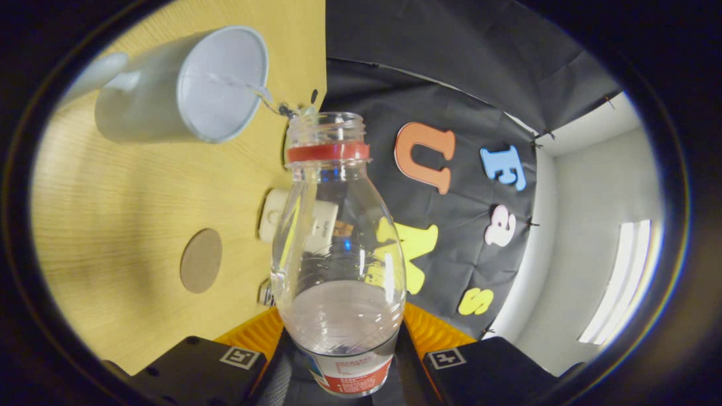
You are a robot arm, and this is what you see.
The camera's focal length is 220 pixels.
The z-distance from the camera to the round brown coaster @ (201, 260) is 11.3 inches.
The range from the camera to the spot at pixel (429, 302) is 36.1 inches.
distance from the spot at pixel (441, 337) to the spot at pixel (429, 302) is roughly 39.6 inches
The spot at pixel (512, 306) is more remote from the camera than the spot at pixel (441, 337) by 42.7 inches.
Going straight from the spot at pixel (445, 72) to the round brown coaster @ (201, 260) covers 47.9 inches.
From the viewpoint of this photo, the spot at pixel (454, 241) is 37.8 inches away.
